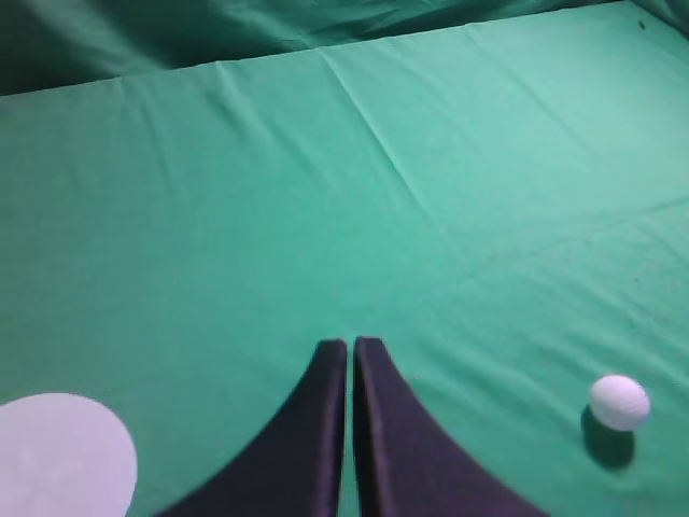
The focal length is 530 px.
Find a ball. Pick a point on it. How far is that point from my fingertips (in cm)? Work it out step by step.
Where the fingertips would meet: at (354, 380), depth ≈ 12.0 cm
Ball: at (620, 403), depth ≈ 38.5 cm
Ahead = object depth - fingertip depth = 38.5 - 12.0 = 26.5 cm
Right of the fingertips ≈ 19.6 cm
Down from the fingertips ≈ 8.5 cm
Distance = √(ahead² + right² + down²) = √(26.5² + 19.6² + 8.5²) = 34.0 cm
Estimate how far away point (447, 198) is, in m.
0.54
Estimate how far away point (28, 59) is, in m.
0.56
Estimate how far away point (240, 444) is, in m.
0.37
